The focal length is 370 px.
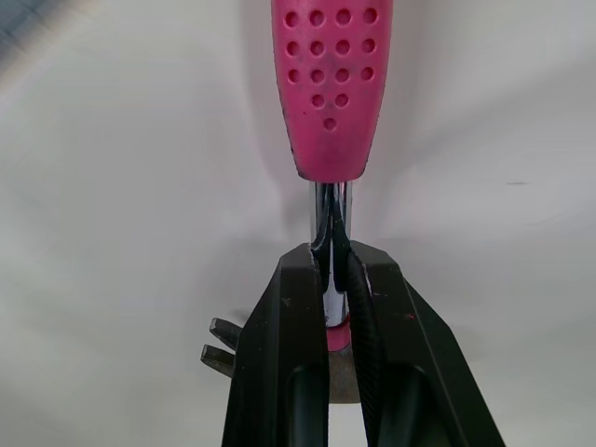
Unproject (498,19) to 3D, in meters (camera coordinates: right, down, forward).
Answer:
(0.044, -0.046, 0.080)

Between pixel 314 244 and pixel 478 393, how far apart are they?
47 mm

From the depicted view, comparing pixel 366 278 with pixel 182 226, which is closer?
pixel 366 278

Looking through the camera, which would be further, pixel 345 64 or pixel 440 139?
pixel 440 139

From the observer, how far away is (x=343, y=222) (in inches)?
3.44

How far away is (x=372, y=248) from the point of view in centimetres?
8.9

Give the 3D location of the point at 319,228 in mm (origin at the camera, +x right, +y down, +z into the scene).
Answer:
(5, 1, 89)

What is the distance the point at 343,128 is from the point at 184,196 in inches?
2.11

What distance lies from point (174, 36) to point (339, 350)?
0.088m

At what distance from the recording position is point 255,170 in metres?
0.101

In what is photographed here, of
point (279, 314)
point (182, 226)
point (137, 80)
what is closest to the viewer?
point (279, 314)

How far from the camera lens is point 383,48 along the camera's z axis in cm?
6.8

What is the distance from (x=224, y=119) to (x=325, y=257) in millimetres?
44

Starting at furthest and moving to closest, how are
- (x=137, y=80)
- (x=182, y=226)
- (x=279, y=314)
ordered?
(x=182, y=226), (x=137, y=80), (x=279, y=314)

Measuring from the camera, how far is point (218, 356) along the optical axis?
0.392ft

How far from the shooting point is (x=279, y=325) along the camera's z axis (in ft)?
0.211

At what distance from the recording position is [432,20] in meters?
0.080

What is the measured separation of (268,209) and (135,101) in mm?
45

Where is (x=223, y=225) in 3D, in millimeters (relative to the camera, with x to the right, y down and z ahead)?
(-23, 0, 110)

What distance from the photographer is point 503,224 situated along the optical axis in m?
0.104

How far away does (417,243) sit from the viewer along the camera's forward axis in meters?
0.109

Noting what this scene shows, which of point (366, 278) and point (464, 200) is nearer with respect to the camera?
point (366, 278)
